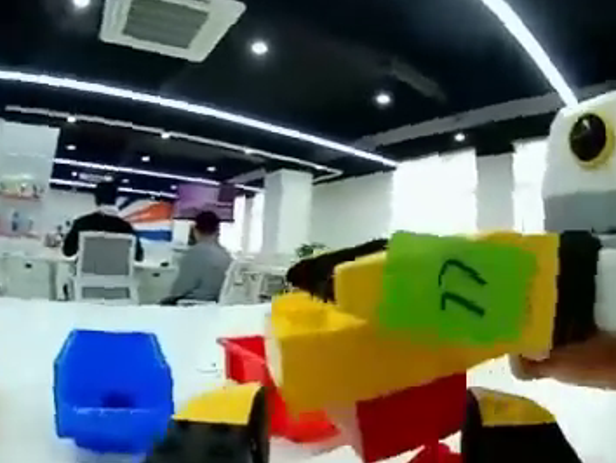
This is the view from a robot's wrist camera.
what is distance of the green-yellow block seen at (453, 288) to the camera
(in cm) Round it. About 6 cm
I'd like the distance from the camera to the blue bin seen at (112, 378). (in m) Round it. About 0.33 m
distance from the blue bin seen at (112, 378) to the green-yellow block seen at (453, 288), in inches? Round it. About 17 in
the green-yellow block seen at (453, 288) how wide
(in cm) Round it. About 2 cm
